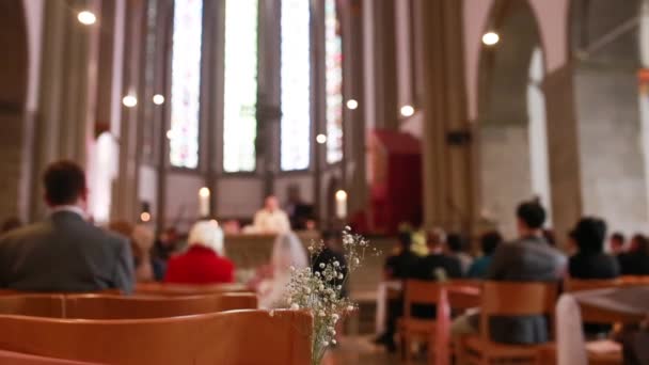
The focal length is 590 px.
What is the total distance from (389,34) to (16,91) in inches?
372

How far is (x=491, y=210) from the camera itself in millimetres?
9688

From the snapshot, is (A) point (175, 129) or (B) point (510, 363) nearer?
(B) point (510, 363)

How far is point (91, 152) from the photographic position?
11.3 metres

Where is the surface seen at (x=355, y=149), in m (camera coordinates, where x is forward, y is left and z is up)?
(17.09, -0.91, 0.94)

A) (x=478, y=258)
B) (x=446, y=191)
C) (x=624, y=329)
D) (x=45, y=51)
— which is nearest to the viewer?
(x=624, y=329)

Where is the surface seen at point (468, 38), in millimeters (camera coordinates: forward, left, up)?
(10422, -2528, 2528)

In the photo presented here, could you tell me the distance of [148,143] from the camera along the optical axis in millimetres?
18891

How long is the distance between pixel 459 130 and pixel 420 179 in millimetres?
2244

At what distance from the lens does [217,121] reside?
2141 centimetres

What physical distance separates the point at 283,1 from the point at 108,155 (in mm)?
11682

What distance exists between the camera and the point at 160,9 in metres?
20.2

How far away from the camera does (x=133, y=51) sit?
54.2 ft

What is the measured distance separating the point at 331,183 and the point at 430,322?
1545cm

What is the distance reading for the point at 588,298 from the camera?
2.40m

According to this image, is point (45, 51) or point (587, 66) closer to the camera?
point (587, 66)

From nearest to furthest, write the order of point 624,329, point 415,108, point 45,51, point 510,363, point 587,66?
point 624,329 < point 510,363 < point 587,66 < point 45,51 < point 415,108

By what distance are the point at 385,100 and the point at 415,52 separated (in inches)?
80.5

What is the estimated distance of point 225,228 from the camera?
8.69m

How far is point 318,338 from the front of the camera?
1.10m

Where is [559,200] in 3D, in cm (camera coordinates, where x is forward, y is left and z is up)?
(742, -295, -22)

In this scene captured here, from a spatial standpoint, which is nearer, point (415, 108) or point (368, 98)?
point (415, 108)

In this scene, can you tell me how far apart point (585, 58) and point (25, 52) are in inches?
280
